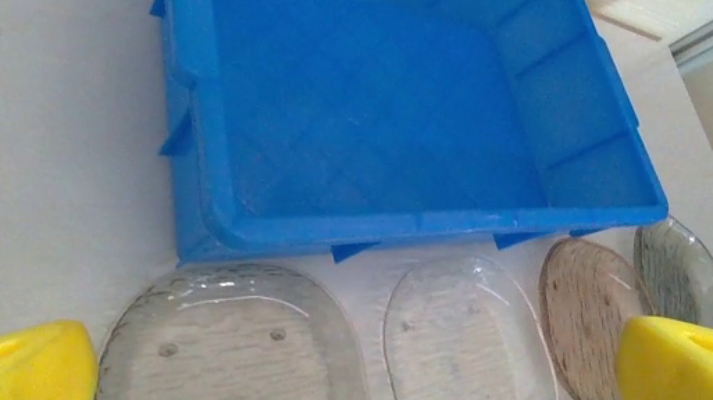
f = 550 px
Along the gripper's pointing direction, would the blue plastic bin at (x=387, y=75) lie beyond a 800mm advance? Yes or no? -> No
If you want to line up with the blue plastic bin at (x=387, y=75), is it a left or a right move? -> Right
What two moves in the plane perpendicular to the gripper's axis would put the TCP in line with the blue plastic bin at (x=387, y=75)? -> Right: 29mm and down: 70mm
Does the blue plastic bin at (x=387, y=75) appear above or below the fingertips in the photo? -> Above
